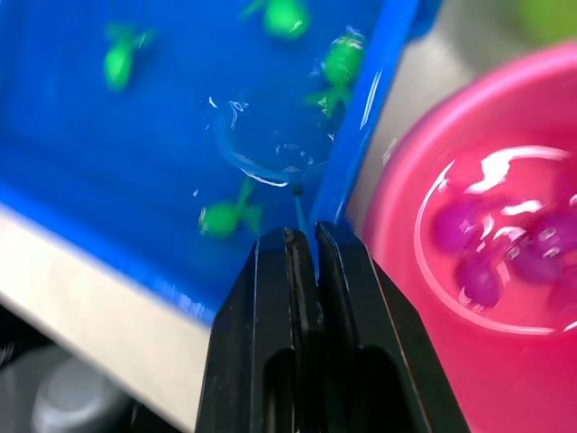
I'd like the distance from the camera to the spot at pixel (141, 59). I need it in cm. Approximately 19.9 cm.
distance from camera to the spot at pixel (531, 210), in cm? Its depth is about 15.0 cm.
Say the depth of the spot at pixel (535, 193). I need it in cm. About 15.0 cm from the camera.
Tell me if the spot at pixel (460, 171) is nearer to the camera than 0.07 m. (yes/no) No.
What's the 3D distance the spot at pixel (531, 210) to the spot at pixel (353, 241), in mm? I'd say 117 mm.
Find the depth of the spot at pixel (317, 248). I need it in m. 0.092 m.
